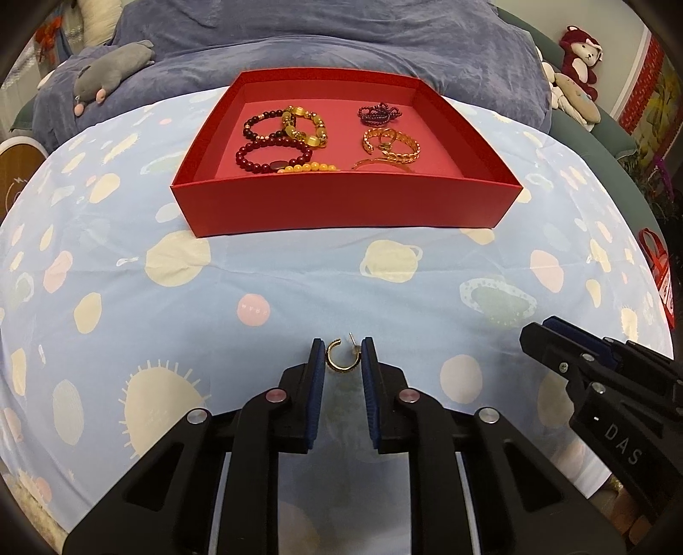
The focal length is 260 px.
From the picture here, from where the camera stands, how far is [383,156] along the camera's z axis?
0.746 feet

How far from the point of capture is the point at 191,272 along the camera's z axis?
14.9 centimetres

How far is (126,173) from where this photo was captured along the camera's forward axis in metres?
0.195

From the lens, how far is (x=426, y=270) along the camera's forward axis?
0.168 meters

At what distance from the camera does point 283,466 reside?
0.337 feet

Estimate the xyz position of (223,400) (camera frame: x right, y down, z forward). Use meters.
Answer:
(-0.062, 0.064, 0.116)

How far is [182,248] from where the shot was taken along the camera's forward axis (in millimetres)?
158

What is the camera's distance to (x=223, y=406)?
114 millimetres

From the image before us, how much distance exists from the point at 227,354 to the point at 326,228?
10.2 cm

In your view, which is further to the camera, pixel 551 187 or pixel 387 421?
pixel 551 187

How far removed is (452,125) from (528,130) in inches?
13.22

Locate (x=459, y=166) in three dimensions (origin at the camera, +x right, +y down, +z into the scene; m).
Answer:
(0.120, -0.113, 0.232)

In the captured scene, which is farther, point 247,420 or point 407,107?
point 407,107

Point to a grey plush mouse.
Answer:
(111,73)

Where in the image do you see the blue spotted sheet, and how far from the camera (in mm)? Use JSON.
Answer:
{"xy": [128, 299], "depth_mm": 134}

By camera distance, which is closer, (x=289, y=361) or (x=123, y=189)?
(x=289, y=361)

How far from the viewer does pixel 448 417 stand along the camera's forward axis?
6.5cm

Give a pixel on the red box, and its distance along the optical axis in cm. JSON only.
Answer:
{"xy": [342, 209], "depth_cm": 16.1}

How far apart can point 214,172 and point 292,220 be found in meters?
0.098

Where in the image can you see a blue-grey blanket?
(342, 43)

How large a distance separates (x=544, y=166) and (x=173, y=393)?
506 mm
